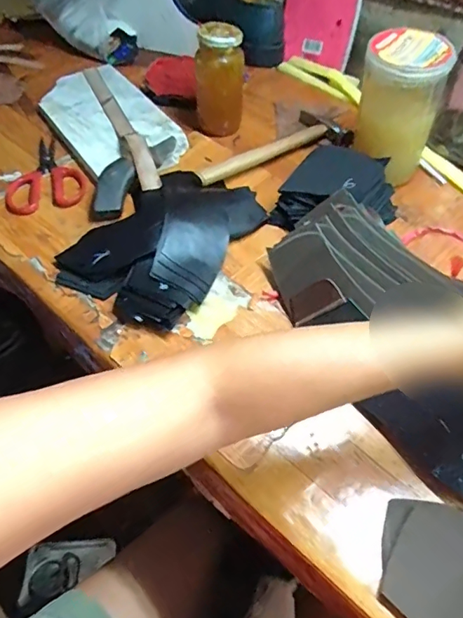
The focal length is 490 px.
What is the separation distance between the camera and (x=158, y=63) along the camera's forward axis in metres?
0.88

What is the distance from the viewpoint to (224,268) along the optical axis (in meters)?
0.56

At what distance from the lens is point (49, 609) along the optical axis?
0.55 metres

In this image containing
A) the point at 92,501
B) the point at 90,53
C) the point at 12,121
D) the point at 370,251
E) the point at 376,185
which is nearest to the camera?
the point at 92,501

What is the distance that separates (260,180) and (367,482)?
43.3 centimetres

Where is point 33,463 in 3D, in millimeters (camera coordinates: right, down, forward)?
(-101, 79, 249)

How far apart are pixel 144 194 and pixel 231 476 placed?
0.38 meters

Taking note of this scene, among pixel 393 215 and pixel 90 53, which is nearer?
pixel 393 215

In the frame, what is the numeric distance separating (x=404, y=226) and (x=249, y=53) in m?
0.45

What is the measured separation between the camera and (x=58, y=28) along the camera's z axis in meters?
0.91

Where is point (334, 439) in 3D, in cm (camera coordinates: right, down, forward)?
(9.1, 11.6, 43.2)

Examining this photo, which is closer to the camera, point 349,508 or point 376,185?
point 349,508

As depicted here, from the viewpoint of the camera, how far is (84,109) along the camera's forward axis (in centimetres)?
75.4

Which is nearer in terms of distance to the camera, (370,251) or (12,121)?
(370,251)

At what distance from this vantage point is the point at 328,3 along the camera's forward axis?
0.86 metres

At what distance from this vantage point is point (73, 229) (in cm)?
60.9

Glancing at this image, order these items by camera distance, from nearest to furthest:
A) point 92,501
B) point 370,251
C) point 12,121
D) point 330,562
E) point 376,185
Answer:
point 92,501 → point 330,562 → point 370,251 → point 376,185 → point 12,121

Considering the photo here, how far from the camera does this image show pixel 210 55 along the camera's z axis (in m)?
0.67

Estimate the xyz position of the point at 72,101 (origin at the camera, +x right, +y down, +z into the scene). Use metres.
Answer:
(-0.252, -0.329, 0.771)

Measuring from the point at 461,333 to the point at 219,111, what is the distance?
532 mm

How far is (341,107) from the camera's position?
775mm

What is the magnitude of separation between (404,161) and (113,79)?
485mm

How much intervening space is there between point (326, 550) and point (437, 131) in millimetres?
576
